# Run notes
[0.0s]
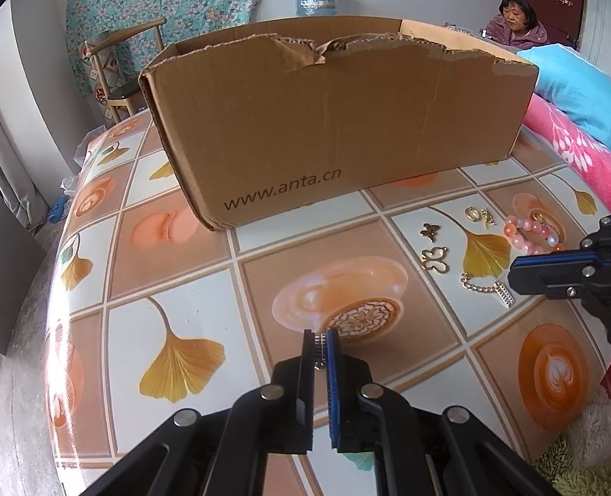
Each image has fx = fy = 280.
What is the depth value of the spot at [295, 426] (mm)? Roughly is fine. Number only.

69

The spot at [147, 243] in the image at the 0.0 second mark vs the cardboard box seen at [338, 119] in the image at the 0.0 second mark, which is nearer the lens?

cardboard box seen at [338, 119] in the image at the 0.0 second mark

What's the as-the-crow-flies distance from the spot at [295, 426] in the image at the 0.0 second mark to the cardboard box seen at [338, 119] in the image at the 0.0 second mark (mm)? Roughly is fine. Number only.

145

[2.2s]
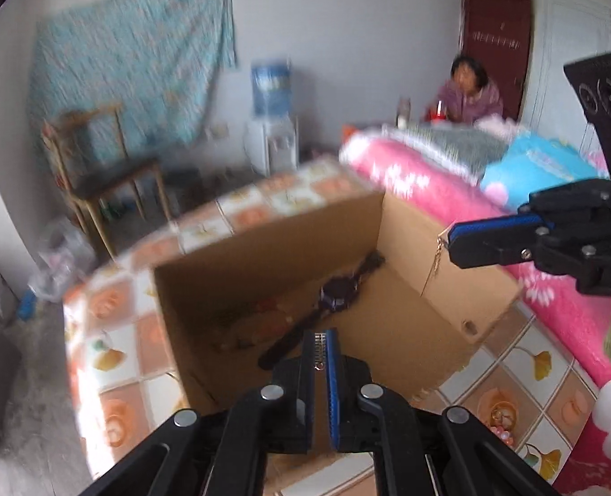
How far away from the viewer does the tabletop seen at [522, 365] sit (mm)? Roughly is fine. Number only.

244

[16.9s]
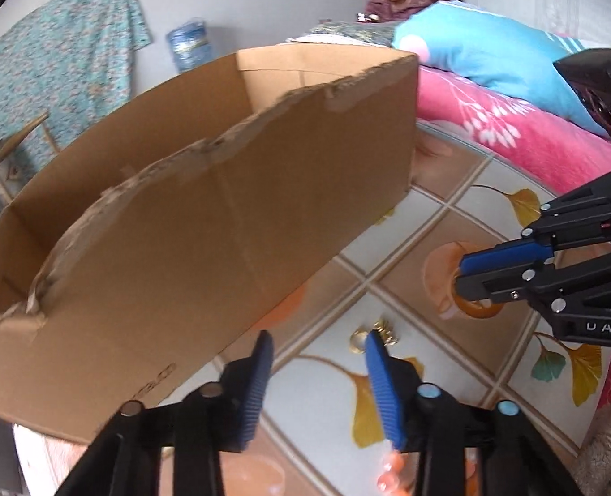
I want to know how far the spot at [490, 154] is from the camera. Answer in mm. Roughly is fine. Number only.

221

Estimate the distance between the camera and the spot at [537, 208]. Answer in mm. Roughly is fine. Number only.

172

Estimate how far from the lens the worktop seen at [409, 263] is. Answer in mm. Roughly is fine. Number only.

165

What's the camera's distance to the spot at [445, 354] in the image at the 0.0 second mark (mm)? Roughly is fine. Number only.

115

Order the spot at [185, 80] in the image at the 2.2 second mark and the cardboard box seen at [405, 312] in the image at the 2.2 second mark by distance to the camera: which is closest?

cardboard box seen at [405, 312] in the image at the 2.2 second mark

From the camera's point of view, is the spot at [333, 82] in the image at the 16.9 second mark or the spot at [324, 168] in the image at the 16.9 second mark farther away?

spot at [324, 168] in the image at the 16.9 second mark

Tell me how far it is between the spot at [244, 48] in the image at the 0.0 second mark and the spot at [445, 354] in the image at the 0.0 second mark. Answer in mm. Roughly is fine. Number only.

169

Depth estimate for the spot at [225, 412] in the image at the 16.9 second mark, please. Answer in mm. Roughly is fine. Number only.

67

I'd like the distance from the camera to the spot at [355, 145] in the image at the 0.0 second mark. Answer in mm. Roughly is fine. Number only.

158

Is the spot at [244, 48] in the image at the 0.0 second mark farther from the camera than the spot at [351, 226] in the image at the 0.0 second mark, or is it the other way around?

spot at [351, 226] in the image at the 0.0 second mark

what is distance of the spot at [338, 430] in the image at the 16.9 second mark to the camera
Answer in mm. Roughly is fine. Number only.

109

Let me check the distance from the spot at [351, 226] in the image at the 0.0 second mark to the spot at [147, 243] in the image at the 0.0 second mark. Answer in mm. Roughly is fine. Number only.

144

